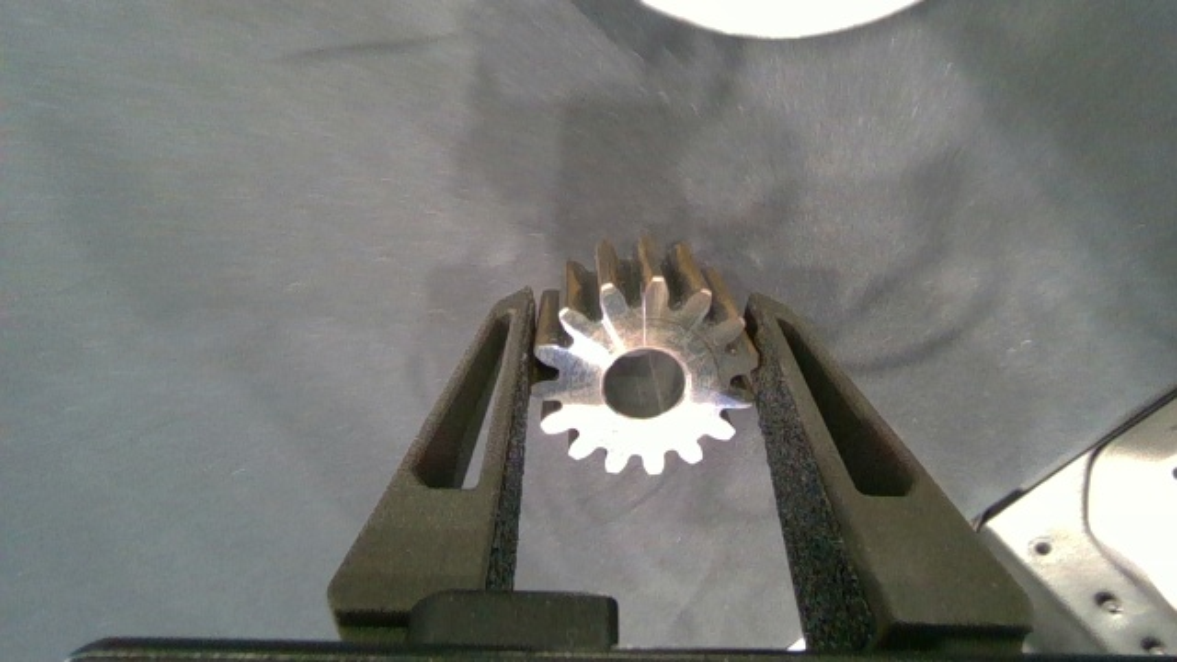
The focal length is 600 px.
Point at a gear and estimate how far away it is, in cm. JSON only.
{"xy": [644, 341], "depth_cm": 11.1}
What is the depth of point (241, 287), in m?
0.154
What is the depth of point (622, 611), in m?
0.212
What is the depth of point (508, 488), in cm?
8.3
